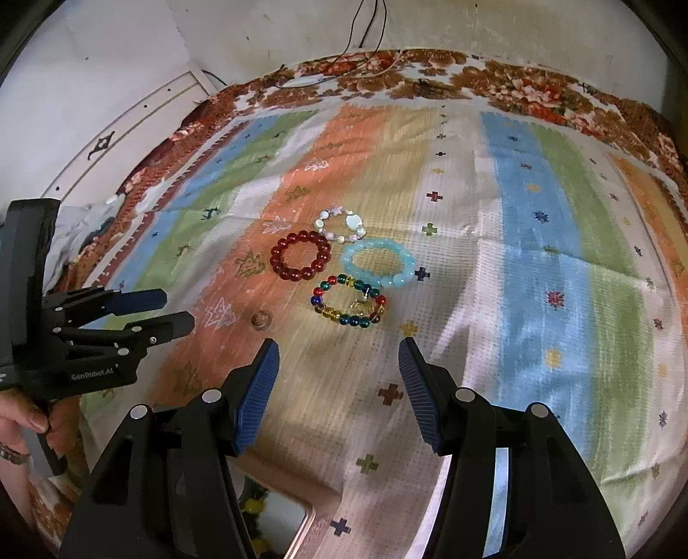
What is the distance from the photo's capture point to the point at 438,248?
25.6cm

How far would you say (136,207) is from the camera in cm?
51.0

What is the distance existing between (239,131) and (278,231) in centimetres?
48.6

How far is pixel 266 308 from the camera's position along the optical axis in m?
0.260

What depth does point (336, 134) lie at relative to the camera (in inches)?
17.59

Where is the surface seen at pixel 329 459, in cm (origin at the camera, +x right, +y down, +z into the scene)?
(-1.0, 13.4, 16.6)

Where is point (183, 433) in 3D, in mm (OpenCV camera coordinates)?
(-44, 42, 55)

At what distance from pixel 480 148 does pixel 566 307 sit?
0.934ft

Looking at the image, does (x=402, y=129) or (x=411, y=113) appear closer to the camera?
(x=402, y=129)

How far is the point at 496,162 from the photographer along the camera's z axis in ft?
1.038

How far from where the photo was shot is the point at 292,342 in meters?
0.232

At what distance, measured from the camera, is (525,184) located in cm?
28.3

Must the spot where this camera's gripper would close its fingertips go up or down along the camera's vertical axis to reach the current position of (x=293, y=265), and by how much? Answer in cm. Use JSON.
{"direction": "up", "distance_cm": 5.5}

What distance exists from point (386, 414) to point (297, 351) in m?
0.095

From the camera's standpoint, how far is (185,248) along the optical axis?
0.346 meters

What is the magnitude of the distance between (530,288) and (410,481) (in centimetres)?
19.9

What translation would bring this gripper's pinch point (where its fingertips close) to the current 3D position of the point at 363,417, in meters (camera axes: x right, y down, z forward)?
(0.014, 0.067, 0.054)

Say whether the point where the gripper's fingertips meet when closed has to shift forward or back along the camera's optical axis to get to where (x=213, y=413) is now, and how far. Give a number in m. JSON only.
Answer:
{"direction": "back", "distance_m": 0.063}

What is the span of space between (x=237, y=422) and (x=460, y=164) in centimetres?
39.0

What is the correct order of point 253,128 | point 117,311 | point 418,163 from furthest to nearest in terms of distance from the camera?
point 253,128 > point 418,163 > point 117,311

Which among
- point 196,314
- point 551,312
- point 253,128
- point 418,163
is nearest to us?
point 551,312

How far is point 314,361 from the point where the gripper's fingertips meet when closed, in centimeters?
9.8

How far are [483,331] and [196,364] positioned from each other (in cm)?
27.7

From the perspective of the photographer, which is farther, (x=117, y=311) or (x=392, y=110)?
(x=392, y=110)

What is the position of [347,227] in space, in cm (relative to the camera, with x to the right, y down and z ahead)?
(0.5, -6.2, 29.9)

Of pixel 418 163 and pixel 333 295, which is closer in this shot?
pixel 333 295

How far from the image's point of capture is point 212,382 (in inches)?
8.72
